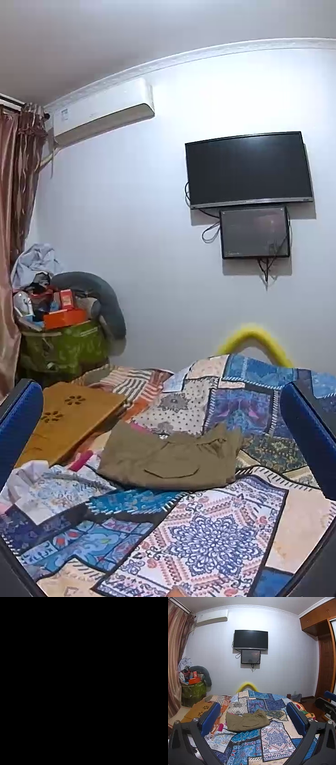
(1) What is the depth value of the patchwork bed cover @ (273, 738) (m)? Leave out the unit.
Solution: 0.352
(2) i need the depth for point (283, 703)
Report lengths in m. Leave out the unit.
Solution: 0.789
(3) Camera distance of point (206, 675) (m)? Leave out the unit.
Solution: 1.470
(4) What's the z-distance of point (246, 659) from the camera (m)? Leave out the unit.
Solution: 1.565
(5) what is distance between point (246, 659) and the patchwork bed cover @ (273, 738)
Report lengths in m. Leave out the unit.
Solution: 1.442
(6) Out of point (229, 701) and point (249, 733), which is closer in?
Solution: point (249, 733)
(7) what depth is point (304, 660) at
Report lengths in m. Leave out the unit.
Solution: 1.767
